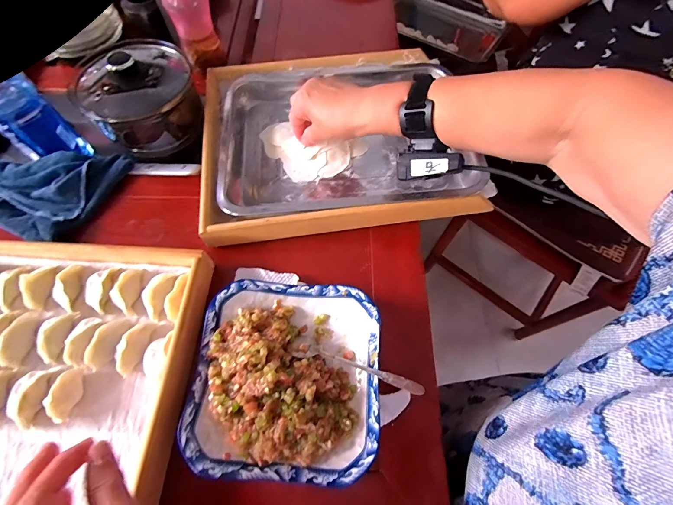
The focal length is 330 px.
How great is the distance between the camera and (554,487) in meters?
0.206

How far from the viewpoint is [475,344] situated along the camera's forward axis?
117.4 cm

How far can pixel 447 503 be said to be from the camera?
1.025 feet

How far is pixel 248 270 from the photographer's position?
1.319ft

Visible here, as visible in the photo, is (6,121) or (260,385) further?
(6,121)

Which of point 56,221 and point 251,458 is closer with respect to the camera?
point 251,458

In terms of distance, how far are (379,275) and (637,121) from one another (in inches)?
10.42

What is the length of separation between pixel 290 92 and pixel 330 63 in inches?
3.11

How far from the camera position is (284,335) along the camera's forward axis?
342 millimetres

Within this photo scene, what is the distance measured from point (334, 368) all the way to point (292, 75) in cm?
43.6

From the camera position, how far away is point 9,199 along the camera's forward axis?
432mm

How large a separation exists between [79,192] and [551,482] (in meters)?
0.582

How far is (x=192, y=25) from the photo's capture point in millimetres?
532

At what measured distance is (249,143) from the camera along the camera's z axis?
48.6 cm

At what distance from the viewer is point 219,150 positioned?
43.7 cm

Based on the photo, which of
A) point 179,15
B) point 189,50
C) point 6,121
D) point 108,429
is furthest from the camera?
point 189,50

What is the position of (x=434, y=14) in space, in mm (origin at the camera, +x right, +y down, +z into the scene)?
(323, -785, 1084)

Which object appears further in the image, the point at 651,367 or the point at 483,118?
the point at 483,118

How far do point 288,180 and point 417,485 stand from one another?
0.390 meters

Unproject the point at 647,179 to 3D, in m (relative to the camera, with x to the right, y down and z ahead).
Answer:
(0.195, -0.046, 0.206)

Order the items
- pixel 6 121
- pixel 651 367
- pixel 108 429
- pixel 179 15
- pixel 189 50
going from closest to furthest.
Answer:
pixel 651 367, pixel 108 429, pixel 6 121, pixel 179 15, pixel 189 50

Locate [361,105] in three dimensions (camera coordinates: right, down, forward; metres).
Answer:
(0.027, -0.158, 0.354)

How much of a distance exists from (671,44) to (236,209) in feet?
2.054
